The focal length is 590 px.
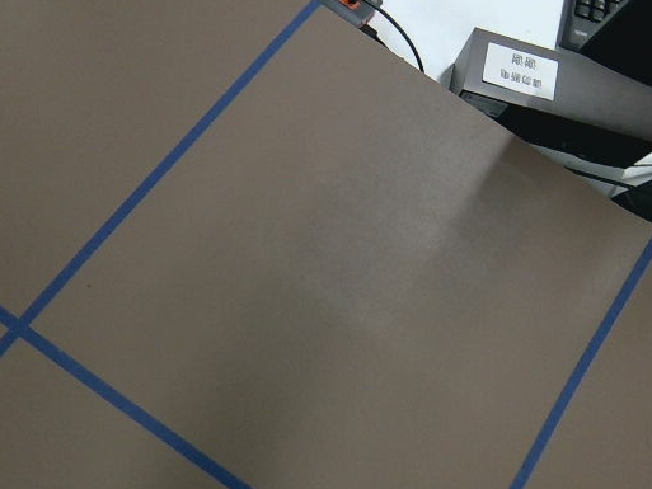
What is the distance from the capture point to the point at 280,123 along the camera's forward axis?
0.54 meters

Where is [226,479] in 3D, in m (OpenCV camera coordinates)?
(-0.076, 0.181, 0.452)

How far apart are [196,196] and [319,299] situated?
13.8cm

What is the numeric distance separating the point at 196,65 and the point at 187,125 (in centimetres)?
6.0

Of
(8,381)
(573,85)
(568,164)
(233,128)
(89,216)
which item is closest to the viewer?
(8,381)

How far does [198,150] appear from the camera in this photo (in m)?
0.52

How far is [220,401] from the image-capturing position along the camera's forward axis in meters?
0.47

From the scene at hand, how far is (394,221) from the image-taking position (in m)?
0.52

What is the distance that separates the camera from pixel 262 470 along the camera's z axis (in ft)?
1.50

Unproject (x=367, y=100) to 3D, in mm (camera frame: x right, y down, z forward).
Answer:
(40, -135, 552)

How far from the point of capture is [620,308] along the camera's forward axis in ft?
1.73

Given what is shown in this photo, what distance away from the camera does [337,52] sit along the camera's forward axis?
56.1 cm

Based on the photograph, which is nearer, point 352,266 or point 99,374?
point 99,374

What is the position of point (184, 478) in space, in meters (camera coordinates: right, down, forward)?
(-0.107, 0.178, 0.448)

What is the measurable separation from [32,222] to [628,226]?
0.53 m

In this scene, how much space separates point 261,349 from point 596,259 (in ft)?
1.04

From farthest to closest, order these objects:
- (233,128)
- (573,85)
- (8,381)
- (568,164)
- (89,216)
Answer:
(568,164), (573,85), (233,128), (89,216), (8,381)

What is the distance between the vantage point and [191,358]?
47.2cm

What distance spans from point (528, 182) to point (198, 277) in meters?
0.31

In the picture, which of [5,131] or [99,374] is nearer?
[99,374]

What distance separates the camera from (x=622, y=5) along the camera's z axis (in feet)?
1.62

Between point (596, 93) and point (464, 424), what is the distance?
1.278 ft

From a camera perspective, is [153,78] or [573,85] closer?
[153,78]
